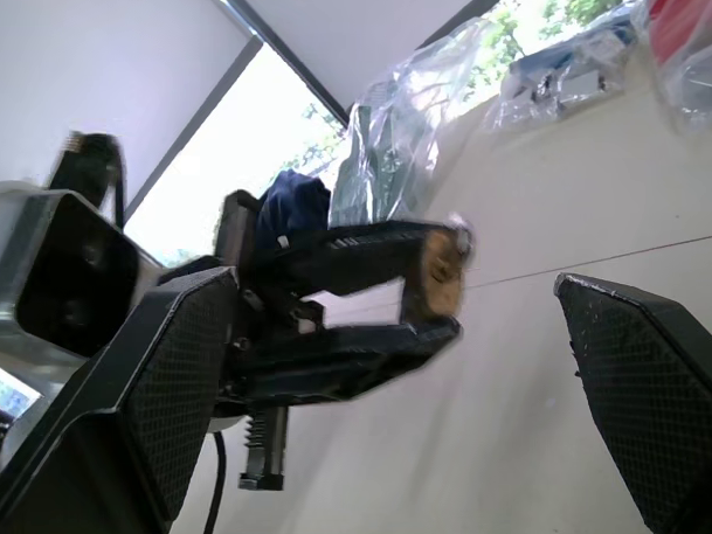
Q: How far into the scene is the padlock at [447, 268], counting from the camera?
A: It's about 13.4 cm away.
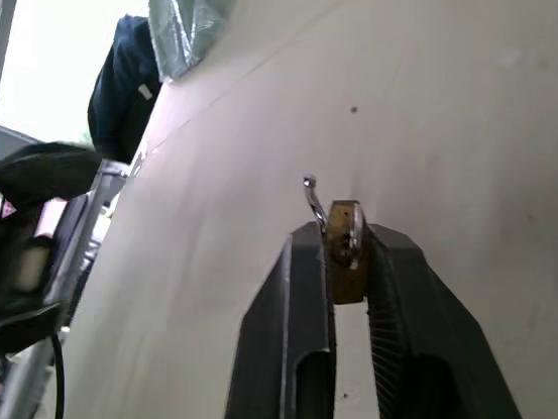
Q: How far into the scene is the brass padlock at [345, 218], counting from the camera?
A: It's about 9.7 cm away.
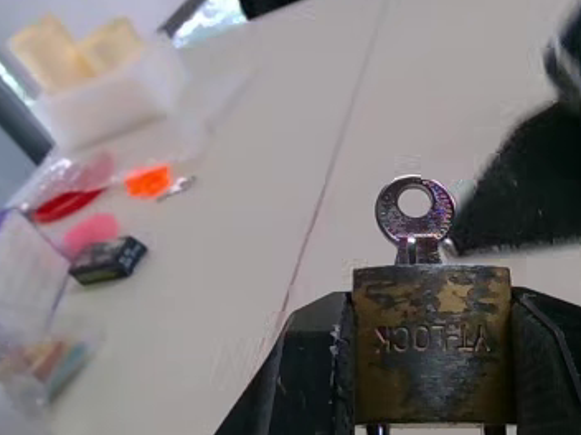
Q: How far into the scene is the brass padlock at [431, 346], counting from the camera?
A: It's about 9.0 cm away.
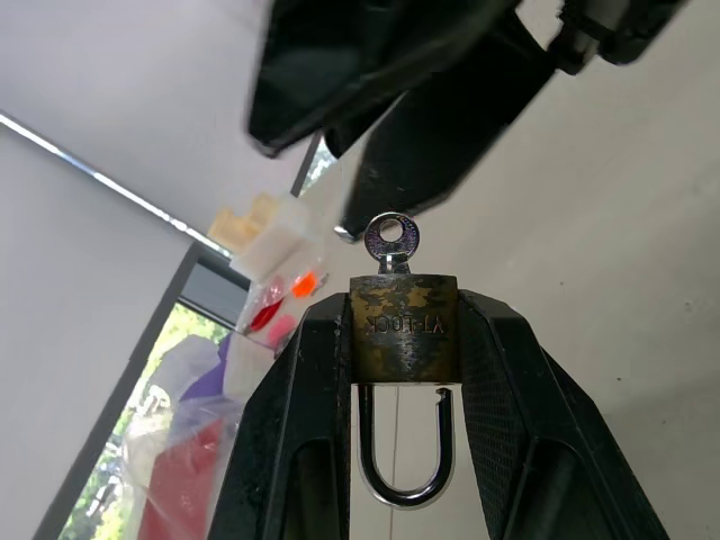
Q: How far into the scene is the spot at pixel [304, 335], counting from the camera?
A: It's about 7.4 cm away.
